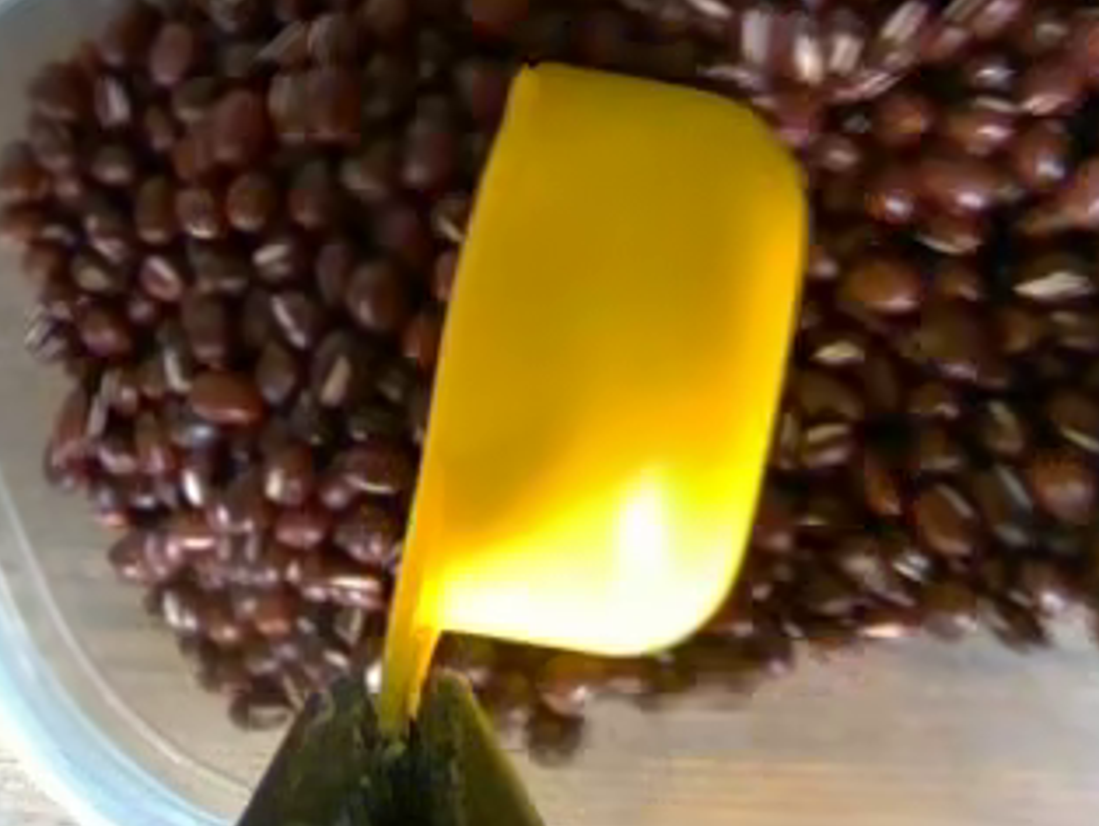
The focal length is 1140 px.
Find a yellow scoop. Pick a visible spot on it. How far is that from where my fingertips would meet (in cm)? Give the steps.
Where the fingertips would meet: at (403, 730), depth ≈ 9.5 cm
Yellow scoop: at (614, 348), depth ≈ 10.2 cm
Ahead = object depth - fingertip depth = 10.2 - 9.5 = 0.7 cm
Right of the fingertips ≈ 1.9 cm
Down from the fingertips ≈ -3.2 cm
Total distance = √(ahead² + right² + down²) = √(0.7² + 1.9² + (-3.2)²) = 3.8 cm
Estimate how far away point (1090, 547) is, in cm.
11.1
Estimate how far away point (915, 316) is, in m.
0.11
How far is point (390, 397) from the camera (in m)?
0.13
